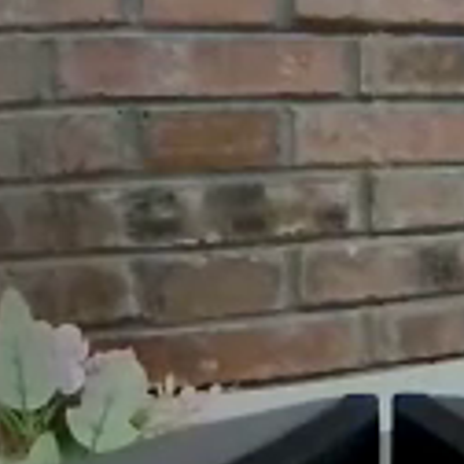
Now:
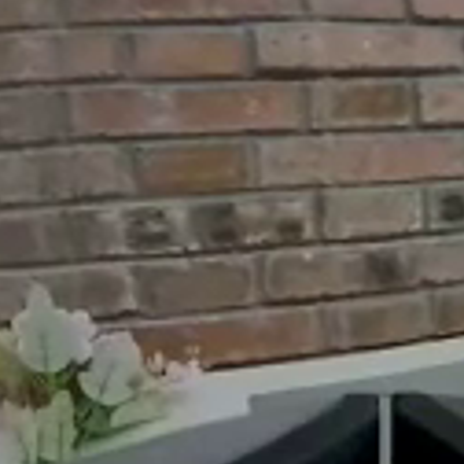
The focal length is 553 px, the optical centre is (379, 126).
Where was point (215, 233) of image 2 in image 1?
[238, 221]
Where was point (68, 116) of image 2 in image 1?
[56, 70]
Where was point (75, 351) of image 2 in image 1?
[61, 380]
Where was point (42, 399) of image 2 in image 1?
[18, 443]
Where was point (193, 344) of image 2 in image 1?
[210, 358]
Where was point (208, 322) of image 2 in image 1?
[227, 331]
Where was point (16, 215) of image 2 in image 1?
out of view
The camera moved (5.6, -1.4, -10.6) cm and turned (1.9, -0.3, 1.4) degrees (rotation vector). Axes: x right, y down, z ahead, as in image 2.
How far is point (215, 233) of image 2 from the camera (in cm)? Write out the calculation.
Match in image 1: (238, 221)
Lens distortion: too large to triangulate
Depth by eye: about 53.8 cm
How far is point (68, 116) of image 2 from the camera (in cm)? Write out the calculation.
Match in image 1: (56, 70)
Lens distortion: too large to triangulate
Depth by eye: about 50.5 cm
